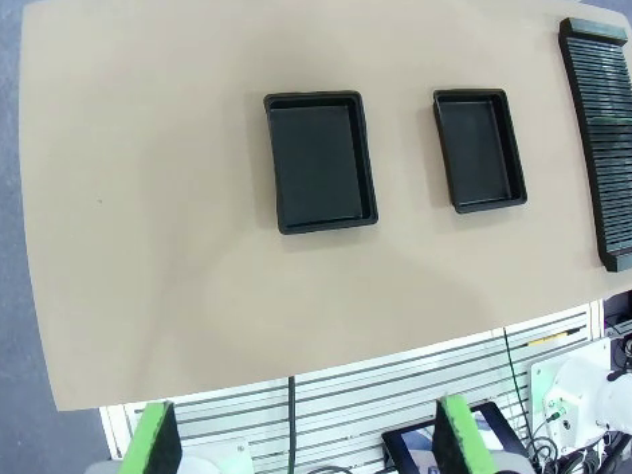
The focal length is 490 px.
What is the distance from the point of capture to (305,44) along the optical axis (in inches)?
26.58

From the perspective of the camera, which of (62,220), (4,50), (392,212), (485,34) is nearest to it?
(62,220)

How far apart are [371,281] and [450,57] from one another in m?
0.387

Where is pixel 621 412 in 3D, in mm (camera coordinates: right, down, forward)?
(563, 313, 718)

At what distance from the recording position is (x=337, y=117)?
68.0 cm

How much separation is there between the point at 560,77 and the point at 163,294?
779 mm

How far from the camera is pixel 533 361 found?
0.908 m

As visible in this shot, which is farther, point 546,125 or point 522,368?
point 522,368

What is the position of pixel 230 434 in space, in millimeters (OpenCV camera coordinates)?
(-144, 331, 759)

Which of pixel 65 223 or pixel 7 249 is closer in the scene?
pixel 65 223

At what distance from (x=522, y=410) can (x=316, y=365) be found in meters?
0.525

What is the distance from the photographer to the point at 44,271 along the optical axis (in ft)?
1.894

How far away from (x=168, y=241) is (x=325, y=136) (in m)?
0.261

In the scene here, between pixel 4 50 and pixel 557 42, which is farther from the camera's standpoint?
pixel 4 50

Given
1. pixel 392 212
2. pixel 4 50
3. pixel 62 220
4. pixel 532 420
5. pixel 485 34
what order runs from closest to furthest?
1. pixel 62 220
2. pixel 392 212
3. pixel 485 34
4. pixel 532 420
5. pixel 4 50

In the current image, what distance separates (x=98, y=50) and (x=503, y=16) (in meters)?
0.677

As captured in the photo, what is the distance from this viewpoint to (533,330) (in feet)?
2.977

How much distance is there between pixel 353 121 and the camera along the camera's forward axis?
0.675m

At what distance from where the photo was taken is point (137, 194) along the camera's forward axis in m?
0.612

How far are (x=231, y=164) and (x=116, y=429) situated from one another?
48.0 cm

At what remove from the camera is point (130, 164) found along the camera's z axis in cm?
61.1

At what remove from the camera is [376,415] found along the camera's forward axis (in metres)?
0.825

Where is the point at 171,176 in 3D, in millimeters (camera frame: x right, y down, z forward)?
(-193, -82, 624)
